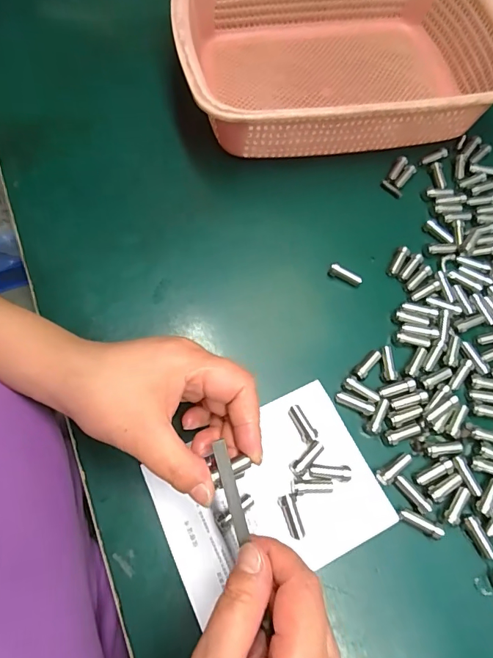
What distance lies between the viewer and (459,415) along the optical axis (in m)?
0.316

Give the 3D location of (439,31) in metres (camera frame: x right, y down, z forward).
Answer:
(0.200, -0.311, 0.445)

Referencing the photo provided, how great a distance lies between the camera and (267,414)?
31.3 centimetres

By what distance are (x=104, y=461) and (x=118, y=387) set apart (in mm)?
89

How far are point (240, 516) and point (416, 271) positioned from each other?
24.3 cm

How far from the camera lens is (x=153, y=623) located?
0.260 metres

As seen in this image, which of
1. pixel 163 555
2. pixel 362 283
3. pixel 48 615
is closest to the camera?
pixel 48 615

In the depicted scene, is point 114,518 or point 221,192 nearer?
point 114,518

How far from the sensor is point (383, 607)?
0.278 metres

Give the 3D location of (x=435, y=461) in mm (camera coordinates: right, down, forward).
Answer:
(129, 90, 307)

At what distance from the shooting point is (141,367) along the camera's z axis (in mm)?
226

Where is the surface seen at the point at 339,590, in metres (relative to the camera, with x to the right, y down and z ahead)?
(0.057, 0.162, 0.279)

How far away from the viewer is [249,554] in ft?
0.714

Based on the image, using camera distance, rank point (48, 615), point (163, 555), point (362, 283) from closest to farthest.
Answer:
point (48, 615) → point (163, 555) → point (362, 283)

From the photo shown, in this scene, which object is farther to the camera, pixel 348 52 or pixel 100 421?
pixel 348 52

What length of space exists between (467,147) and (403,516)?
1.124 ft

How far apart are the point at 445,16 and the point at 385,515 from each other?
47.6cm

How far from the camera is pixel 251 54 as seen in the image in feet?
1.480

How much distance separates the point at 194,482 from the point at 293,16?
484mm

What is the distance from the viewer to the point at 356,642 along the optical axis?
27.0cm

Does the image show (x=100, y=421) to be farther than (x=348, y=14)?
No

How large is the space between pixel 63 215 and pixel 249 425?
25.1cm

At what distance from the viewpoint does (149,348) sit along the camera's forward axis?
23.2 cm
